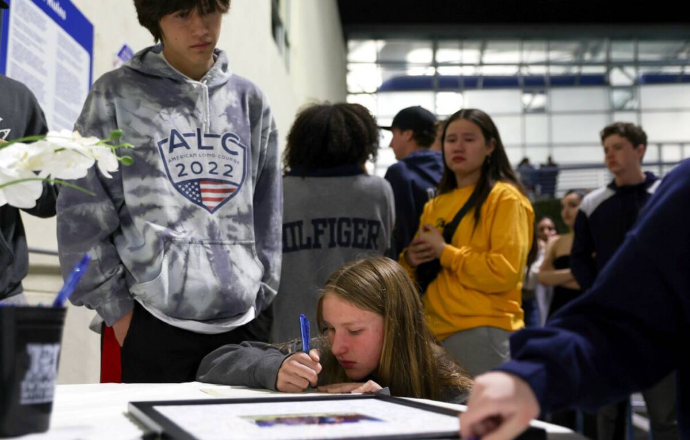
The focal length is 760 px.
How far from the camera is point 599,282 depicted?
2.71 feet

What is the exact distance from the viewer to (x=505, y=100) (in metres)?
16.6

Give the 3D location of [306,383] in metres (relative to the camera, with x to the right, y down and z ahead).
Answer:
(-0.07, 0.28, 1.30)

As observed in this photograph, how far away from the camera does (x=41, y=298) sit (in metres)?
2.26

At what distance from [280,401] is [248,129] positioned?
3.40 feet

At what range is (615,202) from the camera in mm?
3740

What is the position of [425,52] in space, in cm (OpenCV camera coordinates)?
(174, -360, 1630)

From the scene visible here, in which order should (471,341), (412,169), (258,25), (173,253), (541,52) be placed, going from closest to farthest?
(173,253) → (471,341) → (412,169) → (258,25) → (541,52)

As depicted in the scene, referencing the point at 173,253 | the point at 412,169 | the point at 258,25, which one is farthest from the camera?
the point at 258,25

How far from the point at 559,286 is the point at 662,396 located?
163cm

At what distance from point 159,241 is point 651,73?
1676 centimetres

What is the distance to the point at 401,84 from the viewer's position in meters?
16.6

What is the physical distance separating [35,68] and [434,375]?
1462 millimetres

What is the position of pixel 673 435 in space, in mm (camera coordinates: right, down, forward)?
(1305, 856, 3016)

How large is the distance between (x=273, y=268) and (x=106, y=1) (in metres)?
1.38

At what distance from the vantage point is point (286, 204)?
8.14 feet

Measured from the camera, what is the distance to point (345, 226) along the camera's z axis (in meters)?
2.44

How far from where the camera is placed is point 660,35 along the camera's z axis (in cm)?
1609

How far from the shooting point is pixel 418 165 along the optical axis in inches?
119

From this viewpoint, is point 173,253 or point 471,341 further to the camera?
point 471,341

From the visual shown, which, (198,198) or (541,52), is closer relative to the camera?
(198,198)

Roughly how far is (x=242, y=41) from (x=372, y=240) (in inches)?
105

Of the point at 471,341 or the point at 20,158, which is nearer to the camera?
the point at 20,158
